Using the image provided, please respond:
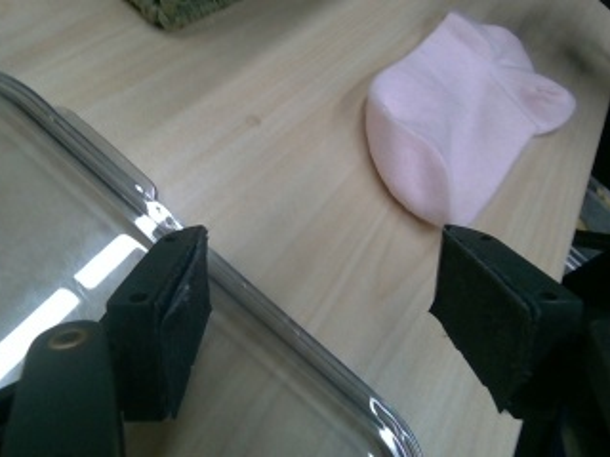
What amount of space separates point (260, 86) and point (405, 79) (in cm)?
7.9

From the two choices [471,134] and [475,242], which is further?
[471,134]

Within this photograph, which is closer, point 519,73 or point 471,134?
point 471,134

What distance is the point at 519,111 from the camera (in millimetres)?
241

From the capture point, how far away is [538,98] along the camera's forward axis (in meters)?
0.251

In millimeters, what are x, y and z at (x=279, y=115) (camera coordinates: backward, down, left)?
(-169, -46, 11)

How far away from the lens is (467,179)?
190mm

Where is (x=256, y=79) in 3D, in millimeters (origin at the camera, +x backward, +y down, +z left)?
(-172, -63, 21)

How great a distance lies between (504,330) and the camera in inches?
2.96

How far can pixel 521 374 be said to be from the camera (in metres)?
0.071

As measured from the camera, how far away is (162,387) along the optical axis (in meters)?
0.068

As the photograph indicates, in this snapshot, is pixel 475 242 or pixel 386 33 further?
pixel 386 33

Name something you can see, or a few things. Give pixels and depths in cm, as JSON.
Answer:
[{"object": "sock", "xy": [460, 143], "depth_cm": 20.3}]

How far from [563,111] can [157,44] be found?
0.232 m

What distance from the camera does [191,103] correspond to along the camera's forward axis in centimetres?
15.3

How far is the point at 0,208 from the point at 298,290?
0.091 metres

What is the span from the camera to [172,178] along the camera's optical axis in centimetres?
13.7
